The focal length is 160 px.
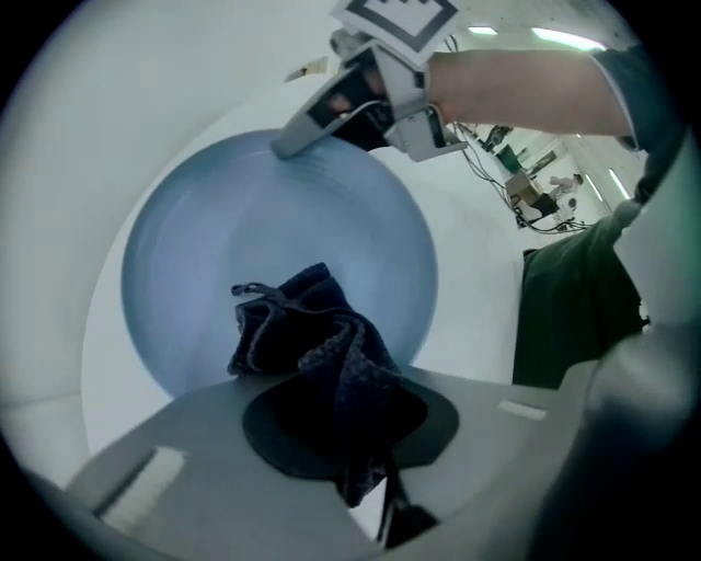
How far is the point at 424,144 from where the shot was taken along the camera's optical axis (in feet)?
0.368

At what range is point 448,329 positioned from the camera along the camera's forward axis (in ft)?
0.841

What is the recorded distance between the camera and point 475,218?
271 millimetres

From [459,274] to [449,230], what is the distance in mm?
80

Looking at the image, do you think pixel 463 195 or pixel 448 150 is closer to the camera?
pixel 448 150

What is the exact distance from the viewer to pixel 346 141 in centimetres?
13.1

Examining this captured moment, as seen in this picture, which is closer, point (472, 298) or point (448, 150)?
point (448, 150)

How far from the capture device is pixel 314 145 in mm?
129

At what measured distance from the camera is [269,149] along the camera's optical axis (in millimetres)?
127

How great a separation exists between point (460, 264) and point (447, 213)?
9.6 cm

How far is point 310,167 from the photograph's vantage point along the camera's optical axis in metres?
0.147

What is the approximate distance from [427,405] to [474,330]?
30.9 centimetres

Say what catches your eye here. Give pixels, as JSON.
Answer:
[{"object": "bunched dark blue cloth", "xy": [307, 328]}]

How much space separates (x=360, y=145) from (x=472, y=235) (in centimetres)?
26.8

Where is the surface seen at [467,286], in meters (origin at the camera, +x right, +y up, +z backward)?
(0.227, -0.016, -0.264)

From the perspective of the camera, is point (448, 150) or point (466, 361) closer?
point (448, 150)

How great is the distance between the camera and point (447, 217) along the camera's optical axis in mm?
259

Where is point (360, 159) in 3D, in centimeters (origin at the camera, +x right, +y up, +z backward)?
(1.6, 11.3, -13.8)
